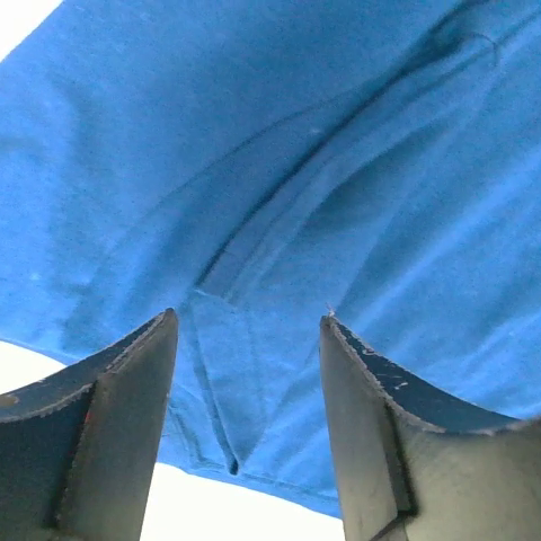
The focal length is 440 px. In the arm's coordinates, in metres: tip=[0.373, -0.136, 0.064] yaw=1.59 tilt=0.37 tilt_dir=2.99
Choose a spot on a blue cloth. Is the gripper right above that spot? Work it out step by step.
Blue cloth: at (245, 163)
Where the gripper would land: (244, 271)
Gap right in the picture ≈ 0.001 m
Gap up in the picture ≈ 0.043 m
Picture right, in the arm's axes = (cos(yaw), sin(yaw)) = (cos(1.59), sin(1.59)) = (-0.019, 1.000)
Picture up, in the arm's axes = (-sin(yaw), cos(yaw)) = (-1.000, -0.019)
Move = gap right × picture right + gap up × picture up = 0.001 × (-0.019, 1.000) + 0.043 × (-1.000, -0.019) = (-0.043, 0.000) m
Target = tip + move = (0.373, -0.136) + (-0.043, 0.000) = (0.330, -0.136) m
Distance to move = √((-0.043)² + 0.000²) = 0.043 m
Lined up (within 0.02 m)? 0.043 ≥ 0.02, so no
